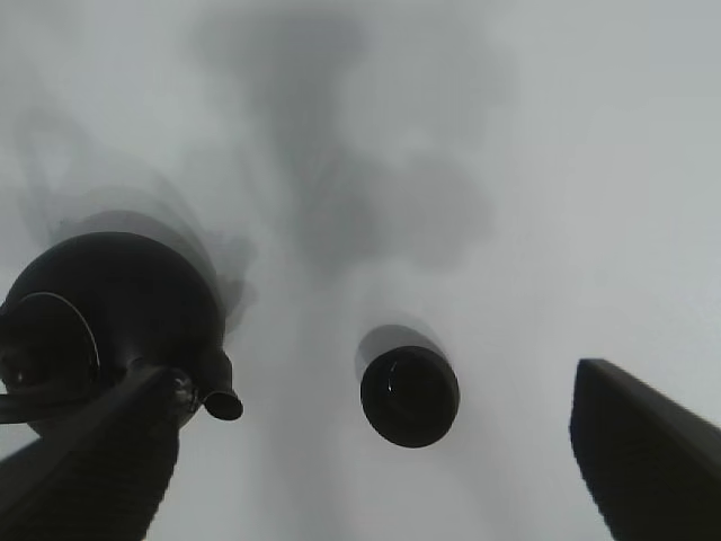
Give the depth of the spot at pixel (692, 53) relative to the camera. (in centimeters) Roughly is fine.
Around 26 cm
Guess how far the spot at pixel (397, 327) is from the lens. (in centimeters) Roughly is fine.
Around 31 cm
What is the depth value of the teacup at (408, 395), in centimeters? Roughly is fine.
Around 29 cm
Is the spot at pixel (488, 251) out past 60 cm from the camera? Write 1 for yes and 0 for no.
0
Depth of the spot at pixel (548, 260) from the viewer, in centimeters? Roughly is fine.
Around 28 cm
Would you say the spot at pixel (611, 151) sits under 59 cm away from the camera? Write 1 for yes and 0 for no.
1
